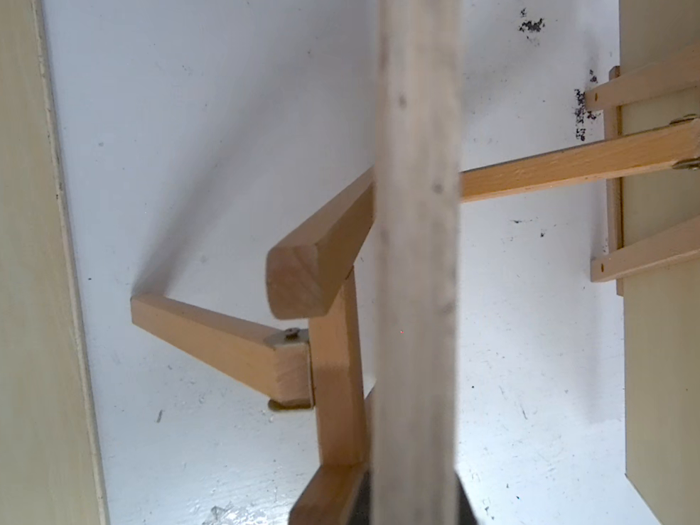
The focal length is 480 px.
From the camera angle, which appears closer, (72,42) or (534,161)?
(534,161)

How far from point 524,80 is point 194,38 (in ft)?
0.932

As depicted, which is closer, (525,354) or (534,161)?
(534,161)

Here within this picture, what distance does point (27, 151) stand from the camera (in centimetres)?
34.0

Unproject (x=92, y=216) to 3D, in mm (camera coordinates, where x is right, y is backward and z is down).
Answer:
(-174, -352, -32)

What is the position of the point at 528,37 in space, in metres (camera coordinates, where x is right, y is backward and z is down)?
(0.169, -0.420, -0.199)

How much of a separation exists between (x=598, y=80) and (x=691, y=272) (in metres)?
0.247

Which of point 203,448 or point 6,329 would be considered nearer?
point 6,329

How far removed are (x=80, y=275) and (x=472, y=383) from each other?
30.9 centimetres

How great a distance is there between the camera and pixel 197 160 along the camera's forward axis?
14.32 inches

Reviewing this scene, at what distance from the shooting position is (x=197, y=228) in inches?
14.37

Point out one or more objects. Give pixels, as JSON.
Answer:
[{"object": "small wooden easel", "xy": [328, 378]}]

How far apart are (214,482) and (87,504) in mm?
77

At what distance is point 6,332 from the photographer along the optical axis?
33.8cm

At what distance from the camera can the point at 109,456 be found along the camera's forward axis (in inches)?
14.06

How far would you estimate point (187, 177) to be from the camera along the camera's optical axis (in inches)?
14.29

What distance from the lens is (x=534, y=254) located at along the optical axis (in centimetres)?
42.7

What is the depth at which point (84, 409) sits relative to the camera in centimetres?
34.7
